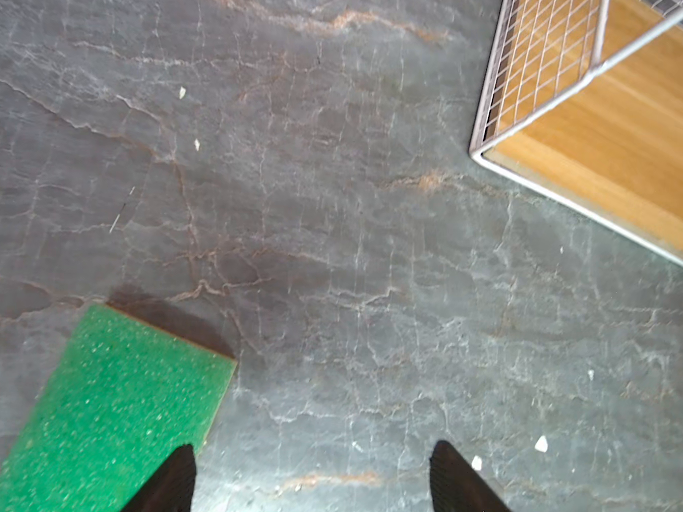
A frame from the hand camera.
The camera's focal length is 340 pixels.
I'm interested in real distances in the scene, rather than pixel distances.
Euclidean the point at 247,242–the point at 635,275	11.2 in
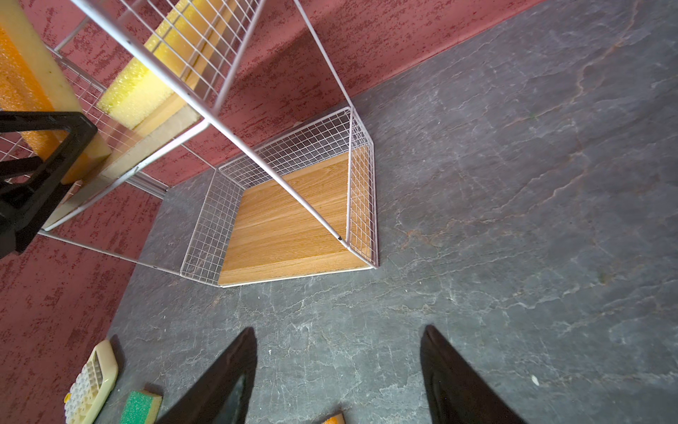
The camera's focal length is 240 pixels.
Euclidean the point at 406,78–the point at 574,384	16.6 in
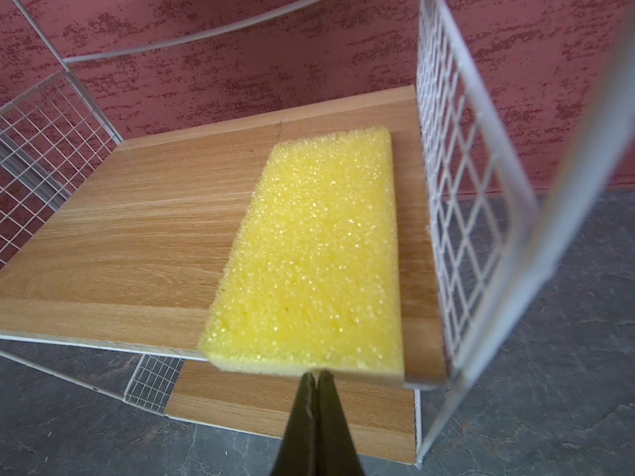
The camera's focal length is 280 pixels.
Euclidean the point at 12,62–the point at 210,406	22.2 in
